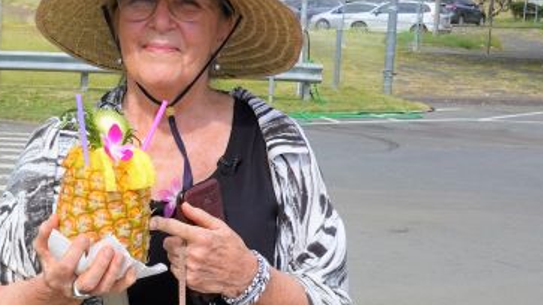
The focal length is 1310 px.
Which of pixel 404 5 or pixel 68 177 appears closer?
pixel 68 177

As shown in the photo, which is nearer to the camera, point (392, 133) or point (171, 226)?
point (171, 226)

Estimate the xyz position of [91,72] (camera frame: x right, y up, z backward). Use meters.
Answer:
(-3.29, 1.47, -24.09)

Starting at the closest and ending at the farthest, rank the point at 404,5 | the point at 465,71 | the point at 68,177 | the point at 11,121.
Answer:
the point at 68,177, the point at 11,121, the point at 465,71, the point at 404,5

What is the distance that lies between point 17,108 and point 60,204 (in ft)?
62.0

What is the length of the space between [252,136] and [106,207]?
0.60 metres

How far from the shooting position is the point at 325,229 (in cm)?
269

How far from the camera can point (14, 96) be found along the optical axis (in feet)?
73.0

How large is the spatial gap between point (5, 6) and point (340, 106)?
25.5 metres

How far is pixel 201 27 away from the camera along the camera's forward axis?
8.98 feet

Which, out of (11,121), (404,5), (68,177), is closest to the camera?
(68,177)

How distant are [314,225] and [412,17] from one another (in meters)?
47.4

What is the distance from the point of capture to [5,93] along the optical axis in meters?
22.7

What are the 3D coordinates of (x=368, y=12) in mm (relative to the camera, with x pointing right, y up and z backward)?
(3682, 5291, -49879)

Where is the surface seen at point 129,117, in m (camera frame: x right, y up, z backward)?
(-0.29, 0.07, -2.72)

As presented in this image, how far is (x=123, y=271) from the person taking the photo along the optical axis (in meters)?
2.17

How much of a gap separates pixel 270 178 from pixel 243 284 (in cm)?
34

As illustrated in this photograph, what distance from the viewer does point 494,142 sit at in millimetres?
18845

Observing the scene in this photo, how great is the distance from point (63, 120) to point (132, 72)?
0.21m

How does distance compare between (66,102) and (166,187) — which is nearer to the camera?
(166,187)

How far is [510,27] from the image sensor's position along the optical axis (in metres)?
57.9

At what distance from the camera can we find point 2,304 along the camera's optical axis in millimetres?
2461

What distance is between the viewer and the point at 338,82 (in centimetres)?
2659
